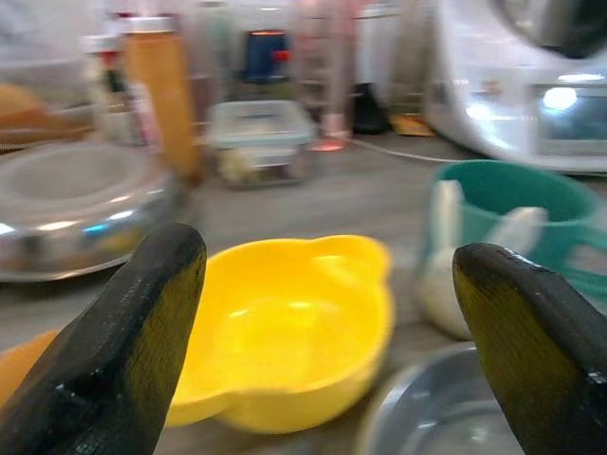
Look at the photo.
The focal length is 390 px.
Looking through the camera, the spot at pixel (487, 42) is about 45.2 cm away.
Looking through the camera, the spot at pixel (150, 50) is about 34.2 cm away.
Looking through the camera, the spot at pixel (134, 264) is about 7.6 cm away.
Looking through the camera, the spot at pixel (436, 259) is about 21.4 cm away.
Looking through the camera, the spot at pixel (462, 190) is about 24.2 cm away.
Looking through the camera, the spot at pixel (179, 236) is about 8.9 cm away.
